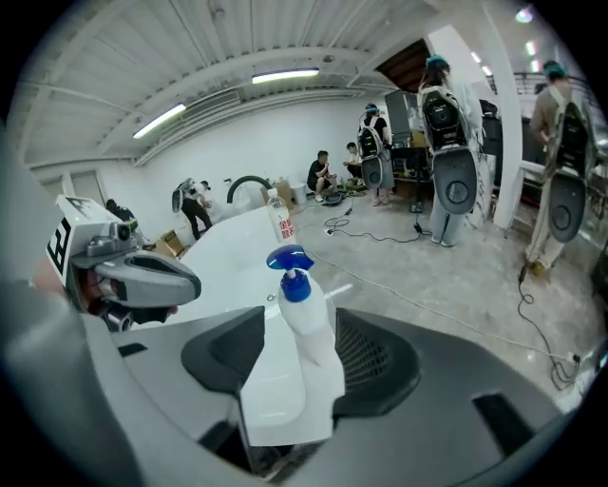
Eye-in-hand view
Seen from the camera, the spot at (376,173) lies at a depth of 1.82m.
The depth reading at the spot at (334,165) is 3.66m.
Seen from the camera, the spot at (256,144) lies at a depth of 3.11m.
